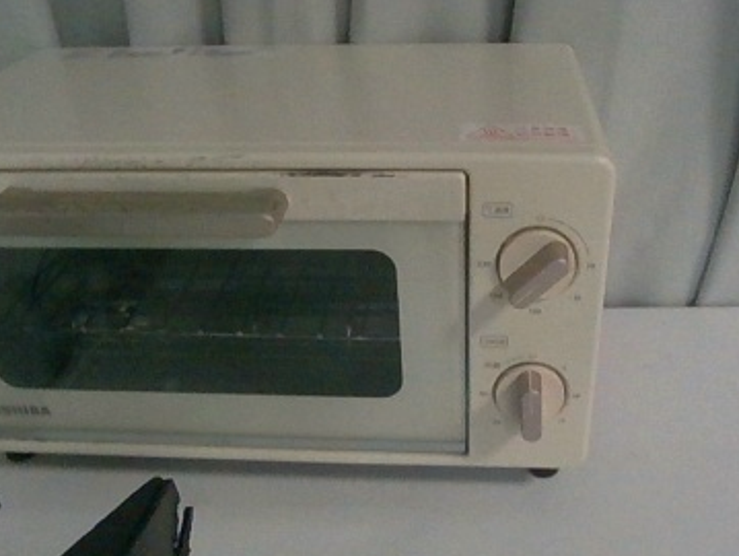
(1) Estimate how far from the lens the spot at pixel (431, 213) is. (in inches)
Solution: I'd estimate 14.2 inches.
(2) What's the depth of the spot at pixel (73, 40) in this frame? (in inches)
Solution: About 22.3 inches.
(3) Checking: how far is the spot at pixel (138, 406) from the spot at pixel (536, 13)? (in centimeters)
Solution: My estimate is 32.9 centimeters.
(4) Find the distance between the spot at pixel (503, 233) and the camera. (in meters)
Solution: Maybe 0.362 meters.
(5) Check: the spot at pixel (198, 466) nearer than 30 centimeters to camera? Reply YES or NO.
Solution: NO.
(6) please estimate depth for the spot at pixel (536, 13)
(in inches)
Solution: I'd say 19.8 inches.
